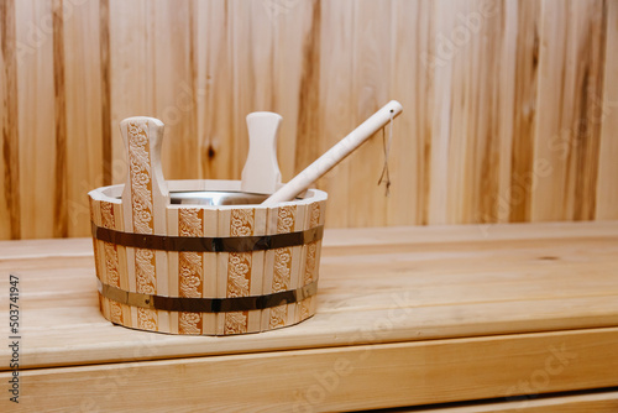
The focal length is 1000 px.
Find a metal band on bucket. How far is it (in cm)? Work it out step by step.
Location: (207, 240)
Endpoints: (93, 235), (318, 240)
Span in the image = sqrt((318 - 93)**2 + (240 - 235)**2) = 225 px
Physical span ~ 26.5 cm
Distance from the camera = focal length * physical span / span in the image = 1000 * 26.5 / 225 = 117.8 cm
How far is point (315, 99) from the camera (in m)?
1.843
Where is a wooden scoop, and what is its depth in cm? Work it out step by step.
Location: (335, 153)
Endpoints: (263, 205), (399, 103)
Span in the image = sqrt((399 - 263)**2 + (205 - 103)**2) = 170 px
Physical span ~ 22.0 cm
Distance from the camera = focal length * physical span / span in the image = 1000 * 22.0 / 170 = 129.4 cm
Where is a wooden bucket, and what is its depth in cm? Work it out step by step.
Location: (200, 251)
Endpoints: (92, 217), (317, 288)
Span in the image = sqrt((317 - 92)**2 + (288 - 217)**2) = 236 px
Physical span ~ 28.2 cm
Distance from the camera = focal length * physical span / span in the image = 1000 * 28.2 / 236 = 119.5 cm
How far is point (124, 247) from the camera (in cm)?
120.0
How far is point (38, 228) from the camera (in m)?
1.738
